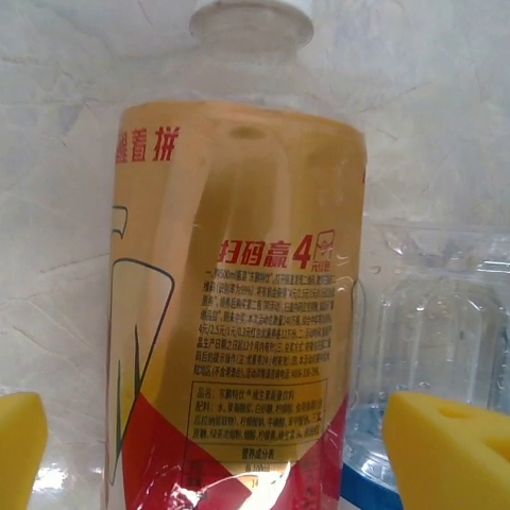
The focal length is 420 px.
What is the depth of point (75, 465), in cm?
15.0
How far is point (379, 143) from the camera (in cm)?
15.3
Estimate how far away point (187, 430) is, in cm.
8.6
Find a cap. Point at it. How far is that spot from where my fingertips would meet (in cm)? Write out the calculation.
Where the fingertips would meet: pixel (214, 414), depth ≈ 9.3 cm
Cap: pixel (236, 26), depth ≈ 14.2 cm
Ahead = object depth - fingertip depth = 14.2 - 9.3 = 4.9 cm
Right of the fingertips ≈ 0.8 cm
Down from the fingertips ≈ -11.4 cm
Total distance = √(ahead² + right² + down²) = √(4.9² + 0.8² + (-11.4)²) = 12.4 cm
